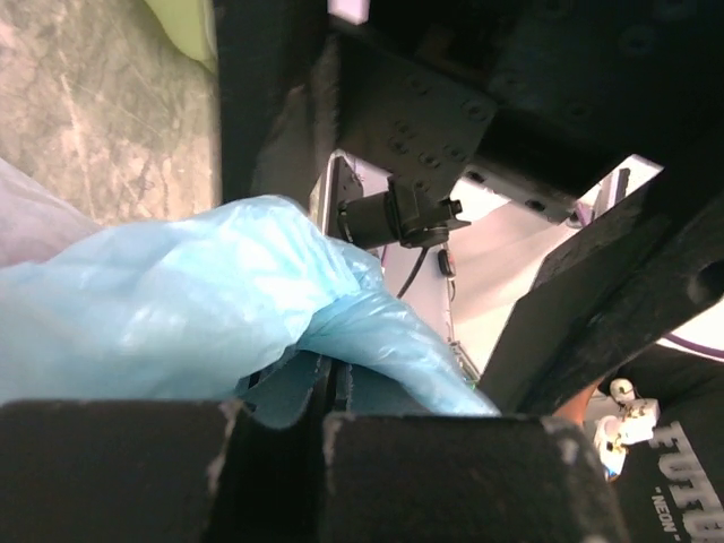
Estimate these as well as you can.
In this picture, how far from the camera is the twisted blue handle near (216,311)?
~8.3 centimetres
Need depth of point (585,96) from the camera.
~8.6 centimetres
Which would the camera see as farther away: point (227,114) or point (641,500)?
point (641,500)
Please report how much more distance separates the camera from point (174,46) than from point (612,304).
~25.4 centimetres
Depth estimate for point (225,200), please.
~9.6 centimetres
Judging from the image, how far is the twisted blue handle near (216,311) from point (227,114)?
~3.9 centimetres
